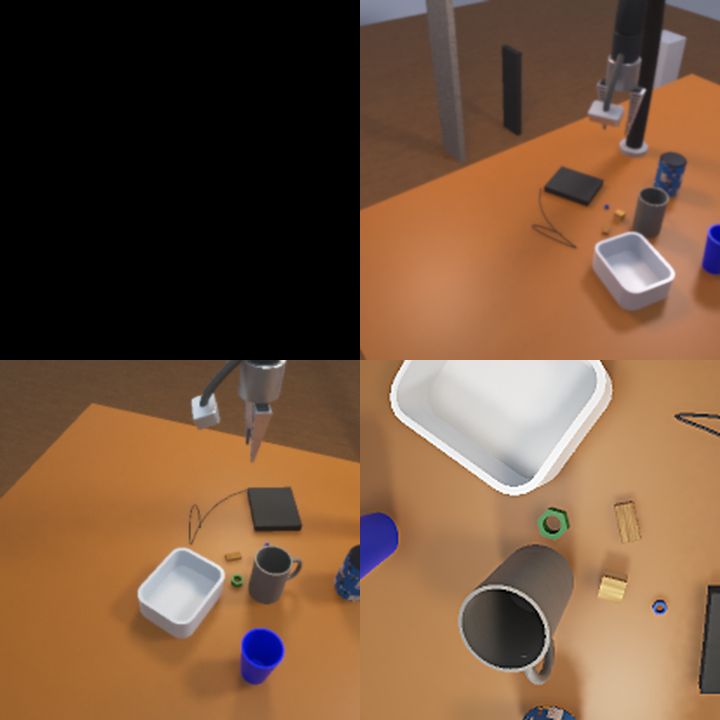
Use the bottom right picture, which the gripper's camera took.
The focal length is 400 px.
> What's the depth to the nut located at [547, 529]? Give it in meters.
It's roughly 0.376 meters from the lens.
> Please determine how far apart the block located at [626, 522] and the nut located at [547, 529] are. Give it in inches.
approx 2.9 inches
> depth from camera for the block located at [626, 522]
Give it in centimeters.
Estimated at 35.4 centimeters.
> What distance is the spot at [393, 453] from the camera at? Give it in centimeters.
I'd say 40.5 centimeters.
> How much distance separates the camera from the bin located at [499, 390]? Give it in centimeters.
I'd say 36.0 centimeters.
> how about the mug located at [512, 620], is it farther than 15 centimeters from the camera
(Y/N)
Y
